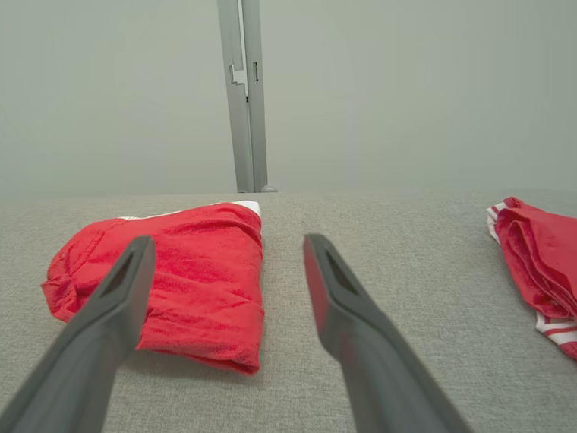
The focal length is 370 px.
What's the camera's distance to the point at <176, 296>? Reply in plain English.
Its depth is about 25 centimeters.
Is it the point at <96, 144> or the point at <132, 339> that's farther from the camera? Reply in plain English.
That would be the point at <96, 144>.
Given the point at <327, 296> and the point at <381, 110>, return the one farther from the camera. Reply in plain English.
I'd go with the point at <381, 110>.
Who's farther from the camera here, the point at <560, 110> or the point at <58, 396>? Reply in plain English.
My answer is the point at <560, 110>.
